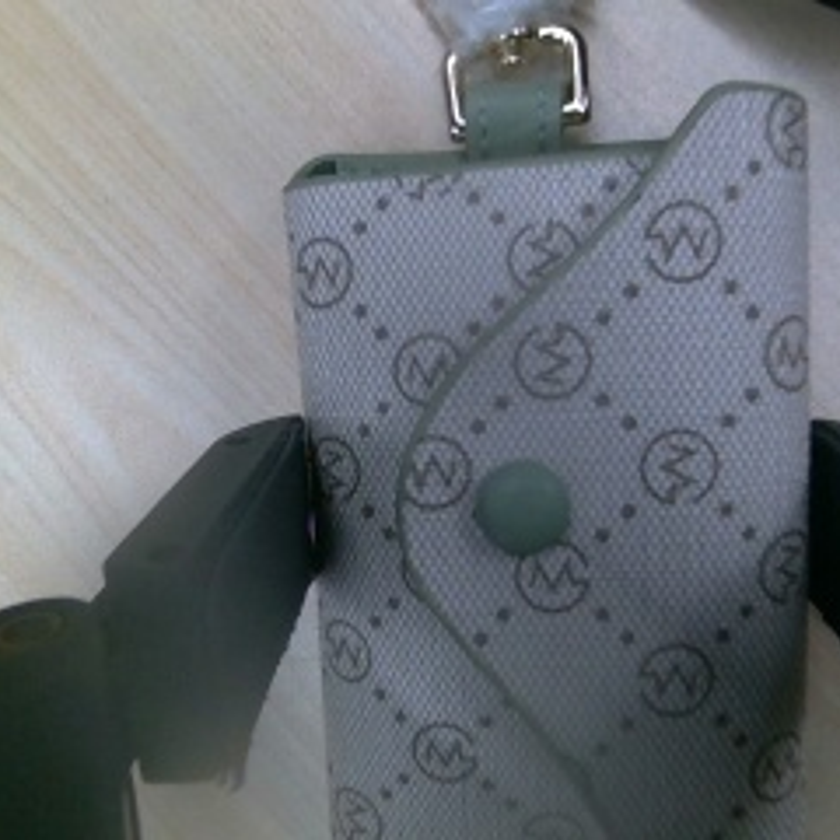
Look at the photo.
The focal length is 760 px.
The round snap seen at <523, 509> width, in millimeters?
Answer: Somewhere near 11 millimeters.
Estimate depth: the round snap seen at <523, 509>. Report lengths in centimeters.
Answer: The depth is 8.5 centimeters.
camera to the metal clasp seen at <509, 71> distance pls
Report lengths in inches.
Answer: 3.8 inches.
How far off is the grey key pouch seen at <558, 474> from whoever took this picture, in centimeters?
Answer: Approximately 8.5 centimeters.
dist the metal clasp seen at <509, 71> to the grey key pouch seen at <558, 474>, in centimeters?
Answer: approx 5.3 centimeters
